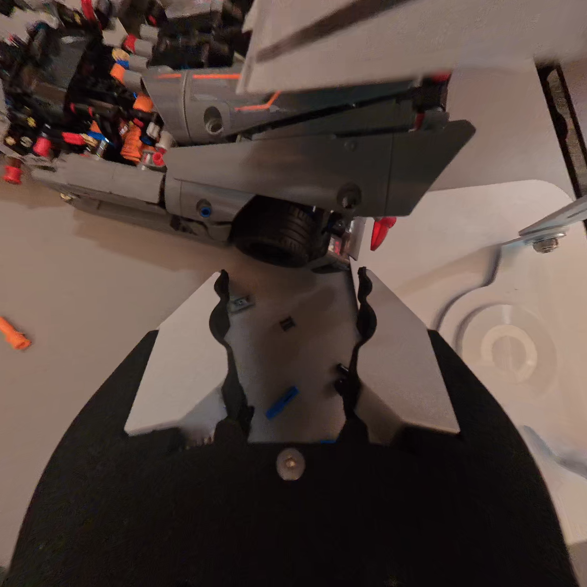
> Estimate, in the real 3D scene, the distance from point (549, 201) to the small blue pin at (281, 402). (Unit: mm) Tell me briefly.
About 231 mm, straight-line.
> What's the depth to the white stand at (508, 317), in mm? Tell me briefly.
Estimated at 155 mm.
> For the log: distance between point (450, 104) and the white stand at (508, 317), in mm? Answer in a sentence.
That's roughly 161 mm.
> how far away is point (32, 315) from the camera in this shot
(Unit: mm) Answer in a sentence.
It's 152 mm away.
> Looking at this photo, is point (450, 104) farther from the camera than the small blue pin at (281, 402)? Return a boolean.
true
